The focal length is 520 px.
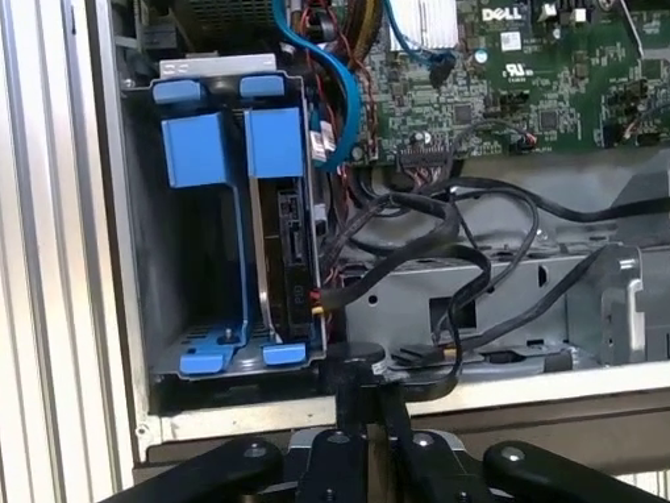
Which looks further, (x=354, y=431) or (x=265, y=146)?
(x=265, y=146)

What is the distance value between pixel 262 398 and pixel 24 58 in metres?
0.288

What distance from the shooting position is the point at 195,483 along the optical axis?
0.306 ft

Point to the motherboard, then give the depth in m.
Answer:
(564, 42), 0.349 m

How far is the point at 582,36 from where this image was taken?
0.350 meters

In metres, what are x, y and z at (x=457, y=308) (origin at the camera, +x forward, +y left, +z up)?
(0.266, -0.062, -0.029)

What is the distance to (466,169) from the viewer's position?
1.170 ft

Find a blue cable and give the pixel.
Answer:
[342,71]

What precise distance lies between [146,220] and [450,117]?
215 millimetres

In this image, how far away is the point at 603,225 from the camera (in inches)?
13.60

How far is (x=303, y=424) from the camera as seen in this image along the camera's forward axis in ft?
0.638

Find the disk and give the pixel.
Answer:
[288,246]

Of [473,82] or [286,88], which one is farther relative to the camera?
[473,82]

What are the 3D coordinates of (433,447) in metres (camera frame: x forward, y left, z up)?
(0.110, -0.021, -0.041)

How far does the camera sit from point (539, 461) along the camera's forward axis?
10.4 cm

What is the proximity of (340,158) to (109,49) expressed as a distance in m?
0.114

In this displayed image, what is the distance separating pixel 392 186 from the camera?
34.7 cm

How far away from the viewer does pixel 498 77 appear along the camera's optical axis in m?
0.346

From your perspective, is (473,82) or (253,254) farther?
(473,82)

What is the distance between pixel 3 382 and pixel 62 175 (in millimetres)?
142
